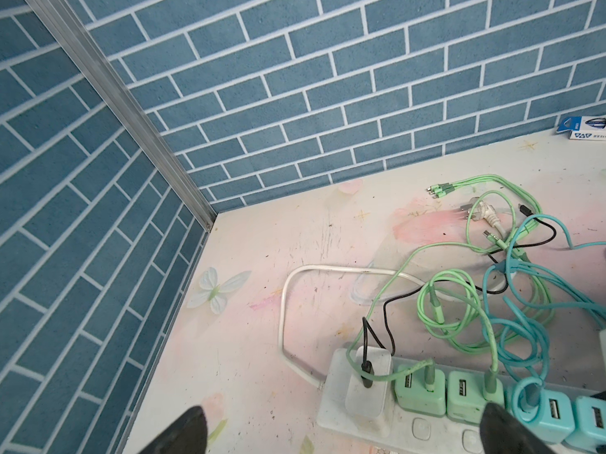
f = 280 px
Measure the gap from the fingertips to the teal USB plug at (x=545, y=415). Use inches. ~7.3 in.
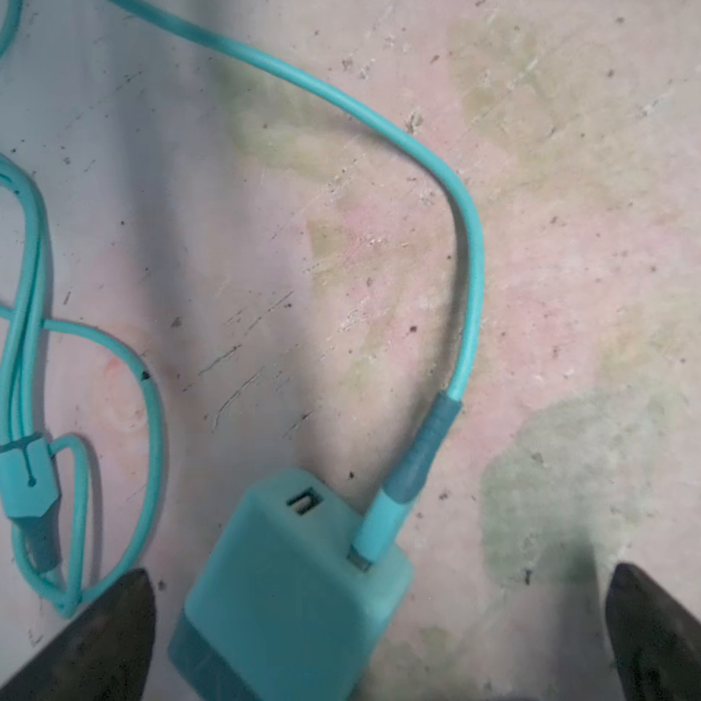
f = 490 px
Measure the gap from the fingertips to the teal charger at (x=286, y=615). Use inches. ~0.9 in.
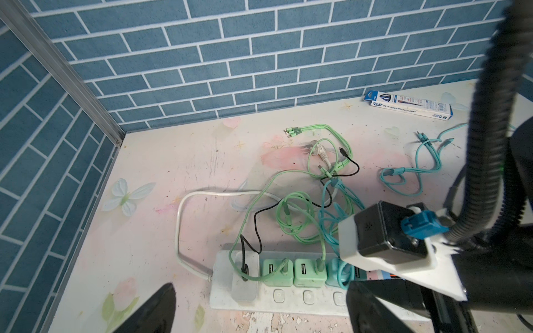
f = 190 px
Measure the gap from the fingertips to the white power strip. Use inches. ~8.6 in.
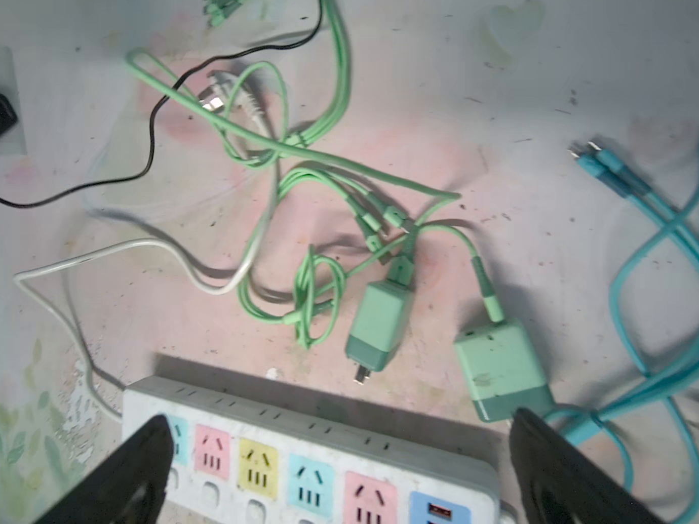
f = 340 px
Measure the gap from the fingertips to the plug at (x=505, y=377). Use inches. ~5.4 in.
